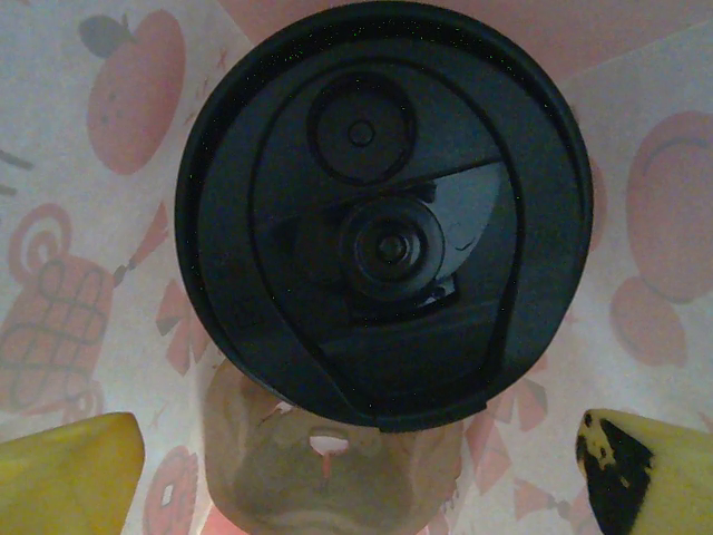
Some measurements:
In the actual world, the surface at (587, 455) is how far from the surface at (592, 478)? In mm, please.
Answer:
roughly 4 mm
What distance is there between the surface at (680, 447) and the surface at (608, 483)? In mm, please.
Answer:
roughly 18 mm
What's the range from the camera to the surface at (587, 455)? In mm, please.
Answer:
roughly 89 mm
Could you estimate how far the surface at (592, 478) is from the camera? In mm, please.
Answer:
roughly 88 mm
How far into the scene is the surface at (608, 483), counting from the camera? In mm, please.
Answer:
roughly 82 mm
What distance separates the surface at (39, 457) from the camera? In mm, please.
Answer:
roughly 71 mm
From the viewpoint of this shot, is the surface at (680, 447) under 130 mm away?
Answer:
yes
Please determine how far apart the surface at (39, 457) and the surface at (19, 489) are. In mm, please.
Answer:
roughly 9 mm
